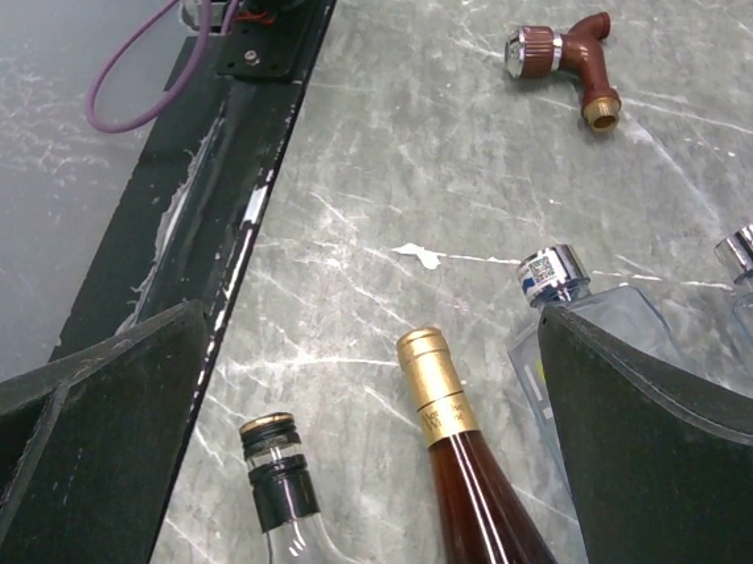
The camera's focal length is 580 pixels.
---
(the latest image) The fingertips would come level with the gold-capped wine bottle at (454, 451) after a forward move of twenty-five millimetres.
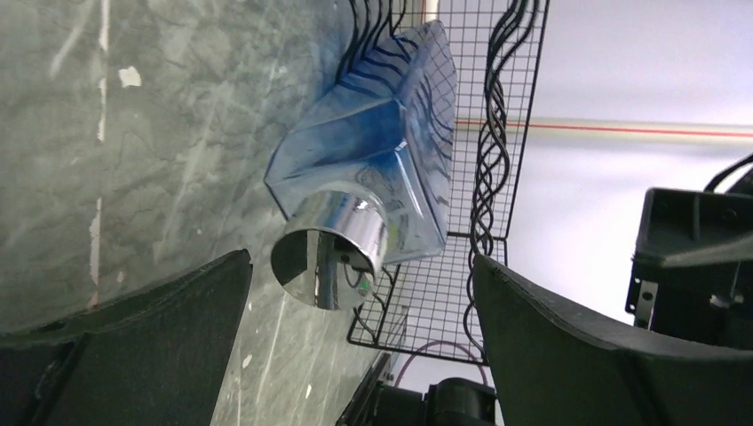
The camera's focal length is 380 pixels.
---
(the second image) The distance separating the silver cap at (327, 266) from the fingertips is thirty-two millimetres.
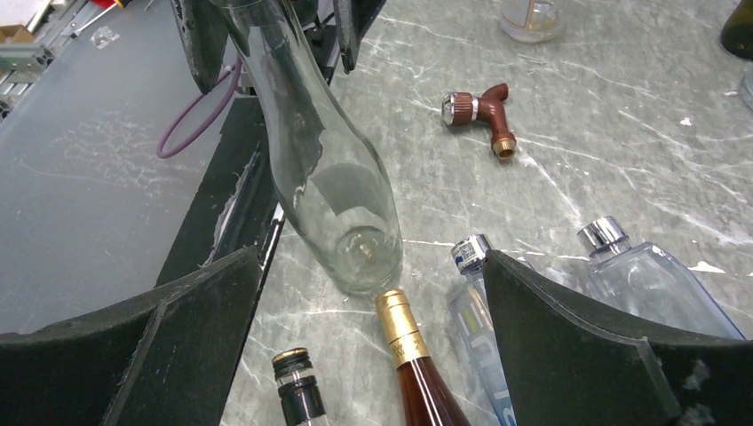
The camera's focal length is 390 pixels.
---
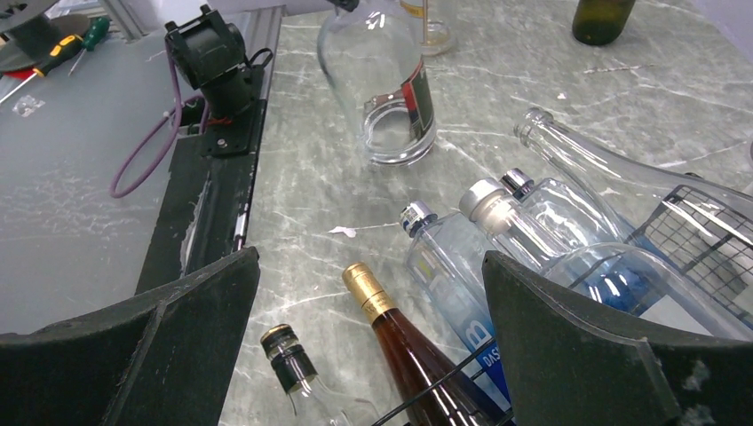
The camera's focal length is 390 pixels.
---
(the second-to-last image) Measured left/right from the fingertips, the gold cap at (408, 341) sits twenty-six millimetres right.
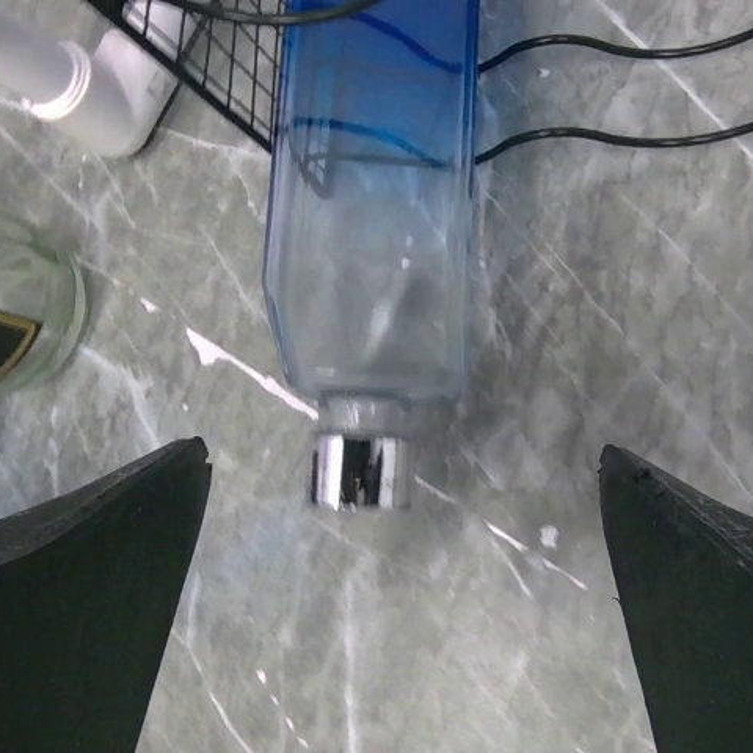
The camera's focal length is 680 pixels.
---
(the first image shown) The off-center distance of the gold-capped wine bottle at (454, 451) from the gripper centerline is thirty-seven millimetres right.
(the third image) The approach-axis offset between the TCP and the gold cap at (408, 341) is thirty-five millimetres.
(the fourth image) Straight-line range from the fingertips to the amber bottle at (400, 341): two hundred three millimetres.
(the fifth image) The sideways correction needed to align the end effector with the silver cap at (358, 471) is fifteen millimetres left.
